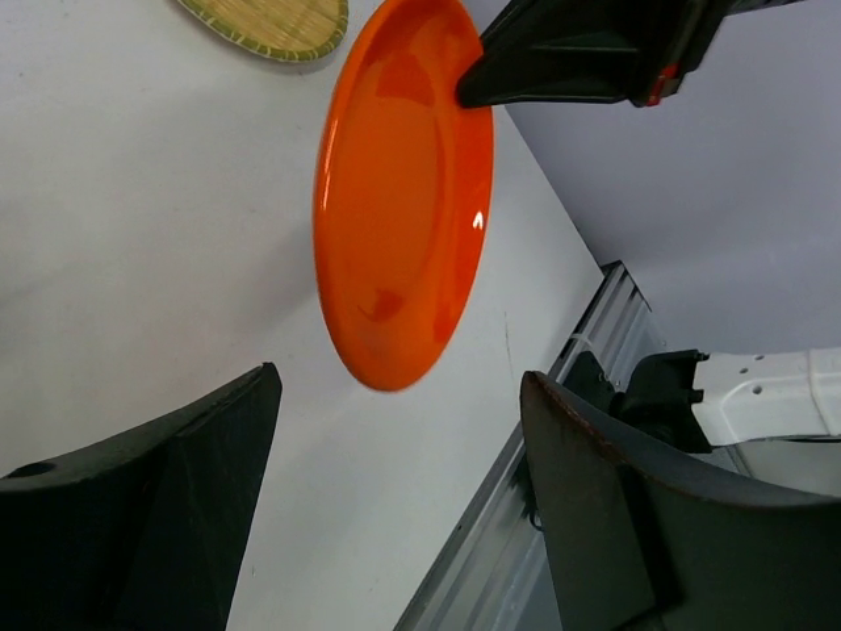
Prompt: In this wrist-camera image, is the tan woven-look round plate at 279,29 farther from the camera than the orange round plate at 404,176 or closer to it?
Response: farther

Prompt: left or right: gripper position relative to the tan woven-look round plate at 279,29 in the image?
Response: right

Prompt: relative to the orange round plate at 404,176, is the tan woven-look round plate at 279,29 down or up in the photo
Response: up

